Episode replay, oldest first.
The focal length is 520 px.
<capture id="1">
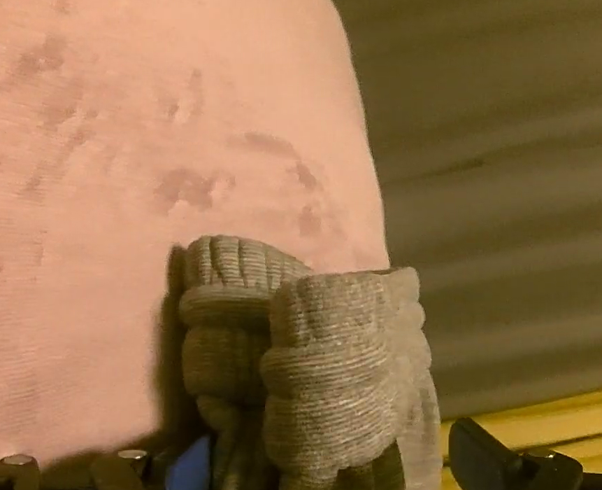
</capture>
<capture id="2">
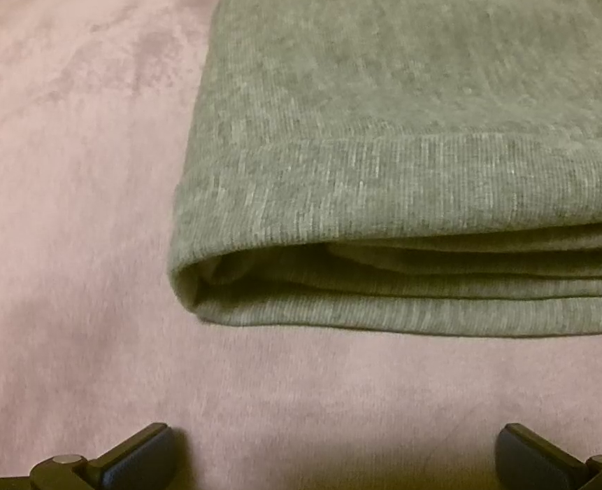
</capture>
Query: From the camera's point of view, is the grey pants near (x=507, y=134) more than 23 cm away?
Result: No.
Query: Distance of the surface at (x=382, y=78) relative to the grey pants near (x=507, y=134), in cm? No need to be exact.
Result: 6 cm.
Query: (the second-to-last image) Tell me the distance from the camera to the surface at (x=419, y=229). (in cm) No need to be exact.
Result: 116 cm.
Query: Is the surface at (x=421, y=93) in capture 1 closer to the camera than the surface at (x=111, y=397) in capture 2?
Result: No.
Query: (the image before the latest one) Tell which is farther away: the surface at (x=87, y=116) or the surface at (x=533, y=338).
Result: The surface at (x=533, y=338).
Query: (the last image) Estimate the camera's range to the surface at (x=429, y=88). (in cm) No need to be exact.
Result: 19 cm.
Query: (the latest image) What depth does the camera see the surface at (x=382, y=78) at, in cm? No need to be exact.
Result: 19 cm.
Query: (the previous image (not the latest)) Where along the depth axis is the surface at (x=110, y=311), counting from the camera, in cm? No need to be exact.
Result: 15 cm.
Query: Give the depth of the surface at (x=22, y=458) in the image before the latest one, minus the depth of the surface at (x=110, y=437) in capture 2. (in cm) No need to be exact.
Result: -6 cm.
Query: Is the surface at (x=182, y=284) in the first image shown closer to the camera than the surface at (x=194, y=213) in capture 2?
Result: No.
